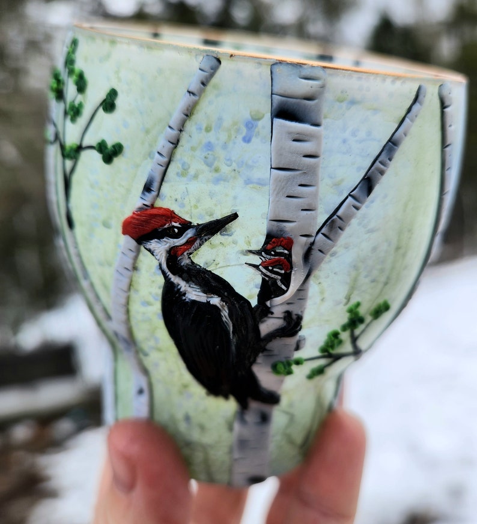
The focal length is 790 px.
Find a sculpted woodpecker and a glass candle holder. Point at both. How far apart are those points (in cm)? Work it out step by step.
Sculpted woodpecker: at (202, 307), depth ≈ 16.8 cm
Glass candle holder: at (246, 222), depth ≈ 15.5 cm
Difference across the image ≈ 2.0 cm
Depth difference = 16.8 - 15.5 = 1.3 cm
Total distance = √(difference across the image² + depth difference²) = √(2.0² + 1.3²) = 2.4 cm
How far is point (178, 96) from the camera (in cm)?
15.0
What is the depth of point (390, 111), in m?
0.15
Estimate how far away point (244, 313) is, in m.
0.17
